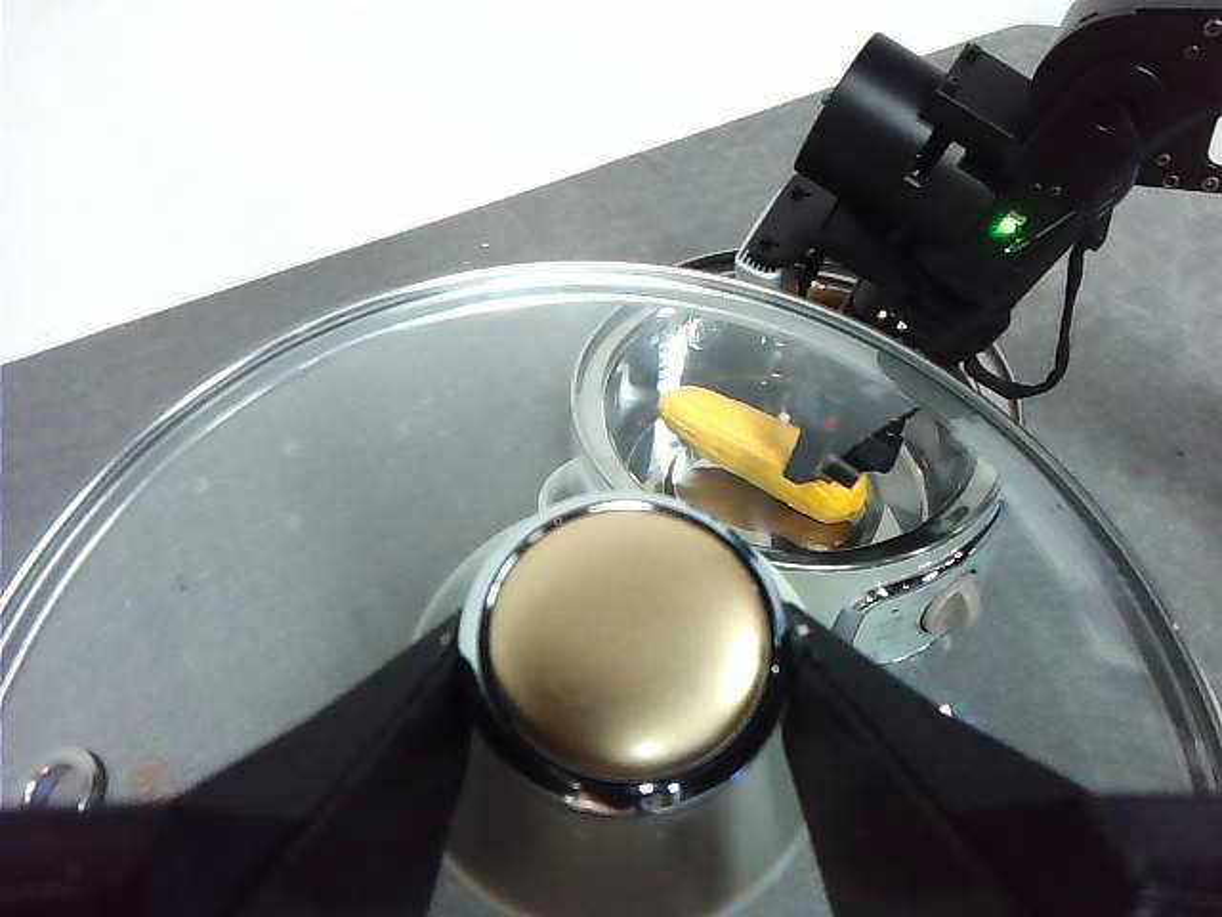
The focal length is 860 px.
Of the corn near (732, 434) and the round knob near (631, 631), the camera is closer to the round knob.
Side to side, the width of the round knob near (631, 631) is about 0.035 meters.
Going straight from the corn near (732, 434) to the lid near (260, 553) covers 0.307 meters.
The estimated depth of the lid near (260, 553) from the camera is 0.549 meters.
